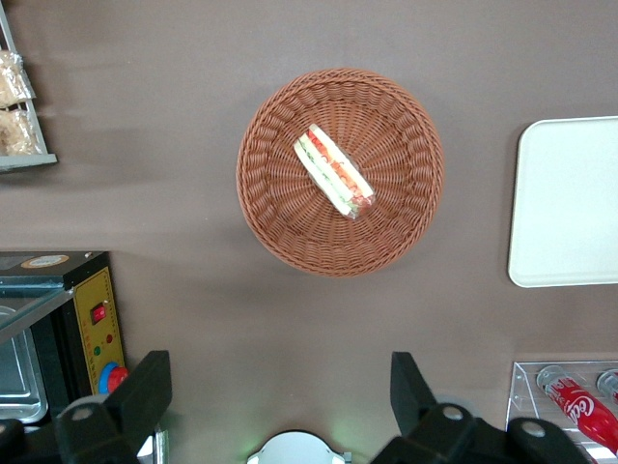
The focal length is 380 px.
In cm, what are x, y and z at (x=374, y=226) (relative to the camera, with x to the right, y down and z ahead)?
(9.9, -1.6, 59.2)

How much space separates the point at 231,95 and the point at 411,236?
338mm

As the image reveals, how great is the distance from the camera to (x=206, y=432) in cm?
71.3

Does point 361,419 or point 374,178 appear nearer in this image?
point 374,178

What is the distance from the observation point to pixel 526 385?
26.40 inches

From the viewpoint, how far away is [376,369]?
0.67 meters

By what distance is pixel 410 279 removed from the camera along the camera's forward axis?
0.62 metres

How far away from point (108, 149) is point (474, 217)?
584 millimetres

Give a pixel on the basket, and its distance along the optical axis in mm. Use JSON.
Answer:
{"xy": [280, 227], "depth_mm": 582}

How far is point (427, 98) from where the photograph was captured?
0.55m

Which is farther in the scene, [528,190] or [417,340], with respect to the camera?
[417,340]

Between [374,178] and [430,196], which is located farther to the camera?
[374,178]

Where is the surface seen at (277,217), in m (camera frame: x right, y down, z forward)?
(-0.053, -0.030, 0.585)

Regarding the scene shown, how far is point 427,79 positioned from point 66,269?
0.59 m

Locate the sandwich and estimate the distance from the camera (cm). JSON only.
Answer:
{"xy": [333, 169], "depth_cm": 48.8}

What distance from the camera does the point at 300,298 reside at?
0.64 m

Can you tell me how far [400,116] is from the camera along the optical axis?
0.52 m

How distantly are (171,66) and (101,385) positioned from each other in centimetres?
50.1

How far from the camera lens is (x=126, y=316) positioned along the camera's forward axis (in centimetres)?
65.1
